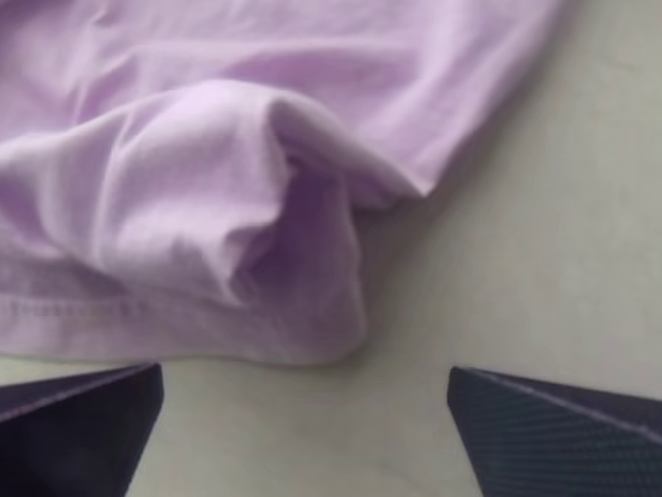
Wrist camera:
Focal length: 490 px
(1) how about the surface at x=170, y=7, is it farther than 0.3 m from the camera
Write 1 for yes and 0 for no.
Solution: 0
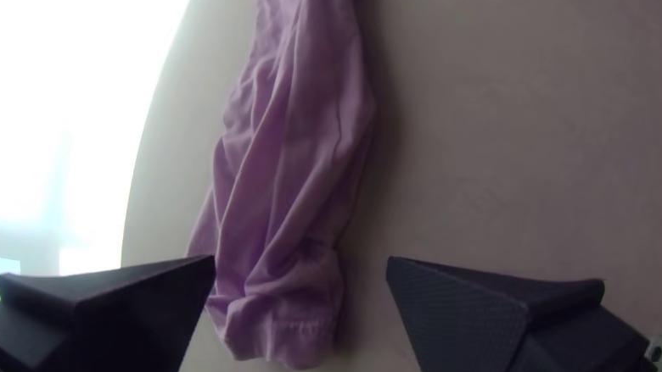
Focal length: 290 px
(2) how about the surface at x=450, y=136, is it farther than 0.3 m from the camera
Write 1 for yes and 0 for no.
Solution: 0
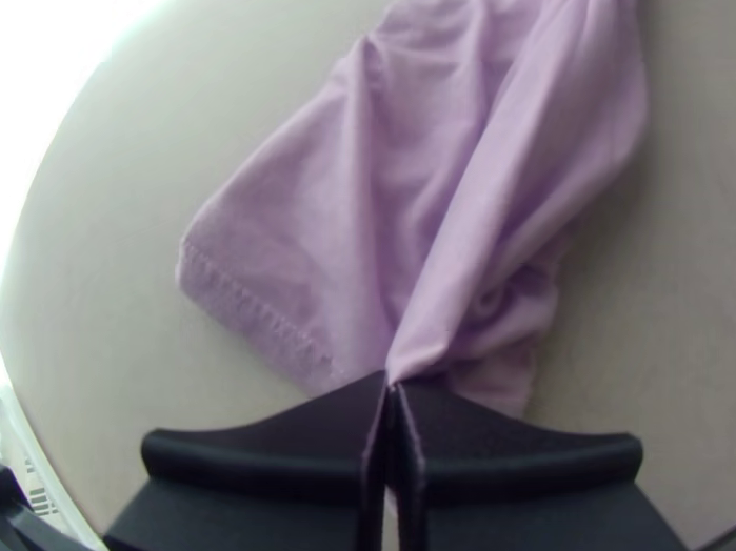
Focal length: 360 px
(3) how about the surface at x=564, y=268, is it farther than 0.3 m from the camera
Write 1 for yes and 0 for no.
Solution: 0
